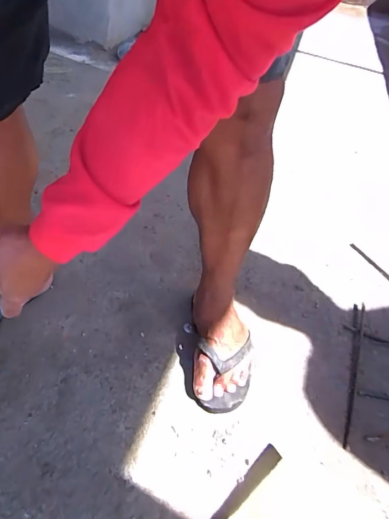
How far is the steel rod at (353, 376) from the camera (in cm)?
66.0
